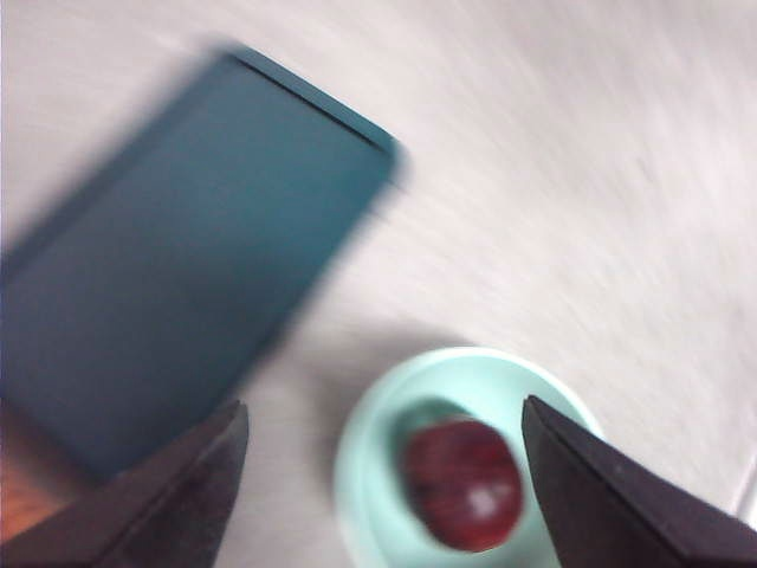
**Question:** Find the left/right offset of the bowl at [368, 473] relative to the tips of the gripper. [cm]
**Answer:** 1.1 centimetres left

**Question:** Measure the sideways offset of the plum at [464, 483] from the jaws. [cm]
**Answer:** 3.2 centimetres right

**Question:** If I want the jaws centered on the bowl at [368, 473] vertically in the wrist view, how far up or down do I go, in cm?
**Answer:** 12.2 centimetres down

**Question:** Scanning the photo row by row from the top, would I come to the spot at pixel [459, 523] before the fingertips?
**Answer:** no

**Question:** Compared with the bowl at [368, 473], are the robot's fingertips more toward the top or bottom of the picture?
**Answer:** top

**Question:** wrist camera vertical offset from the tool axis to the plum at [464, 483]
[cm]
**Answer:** 9.1 centimetres down

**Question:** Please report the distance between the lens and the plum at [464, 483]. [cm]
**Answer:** 23.2 centimetres

